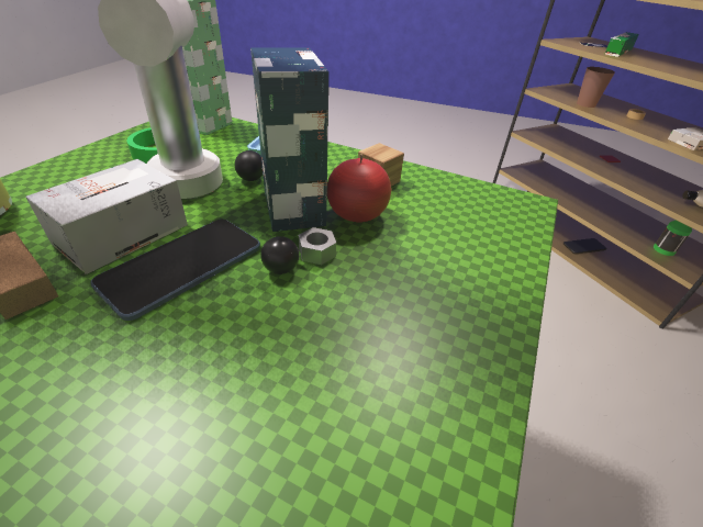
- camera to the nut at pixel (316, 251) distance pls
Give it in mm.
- 425 mm
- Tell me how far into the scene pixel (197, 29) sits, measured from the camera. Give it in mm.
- 598 mm
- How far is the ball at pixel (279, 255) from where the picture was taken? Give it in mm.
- 393 mm
